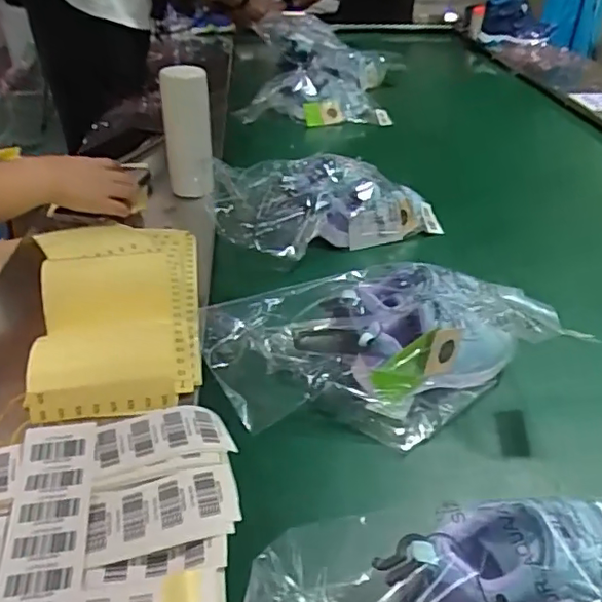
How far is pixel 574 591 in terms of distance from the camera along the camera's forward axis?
331mm

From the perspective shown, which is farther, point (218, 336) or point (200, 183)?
point (200, 183)

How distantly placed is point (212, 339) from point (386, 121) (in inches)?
31.00

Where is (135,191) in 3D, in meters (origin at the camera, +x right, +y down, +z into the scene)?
(-0.215, -0.142, 0.771)

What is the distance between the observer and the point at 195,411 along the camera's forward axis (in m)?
0.480

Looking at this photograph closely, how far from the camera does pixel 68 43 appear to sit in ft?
3.452

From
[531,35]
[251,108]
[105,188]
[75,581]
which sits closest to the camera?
[75,581]

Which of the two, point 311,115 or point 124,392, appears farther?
point 311,115

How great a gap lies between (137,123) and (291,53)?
590mm

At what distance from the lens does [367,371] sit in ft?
1.706

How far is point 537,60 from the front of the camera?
1.557 m

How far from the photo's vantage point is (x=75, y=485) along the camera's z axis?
0.415 metres

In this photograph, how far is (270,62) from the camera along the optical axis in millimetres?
1584

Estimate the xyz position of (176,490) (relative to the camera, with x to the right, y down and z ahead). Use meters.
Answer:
(-0.087, 0.132, 0.414)

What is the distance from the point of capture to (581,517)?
1.301 feet

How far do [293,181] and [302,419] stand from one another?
386 millimetres

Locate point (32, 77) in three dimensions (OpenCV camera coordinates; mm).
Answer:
(-697, -580, 1546)

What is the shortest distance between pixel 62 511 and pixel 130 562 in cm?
6.3

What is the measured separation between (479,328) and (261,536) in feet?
0.934

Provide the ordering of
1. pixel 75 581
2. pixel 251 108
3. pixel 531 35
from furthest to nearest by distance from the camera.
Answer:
1. pixel 531 35
2. pixel 251 108
3. pixel 75 581

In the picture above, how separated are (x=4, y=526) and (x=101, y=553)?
69 mm

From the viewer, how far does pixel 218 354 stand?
0.537m

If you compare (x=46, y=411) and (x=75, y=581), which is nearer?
(x=75, y=581)
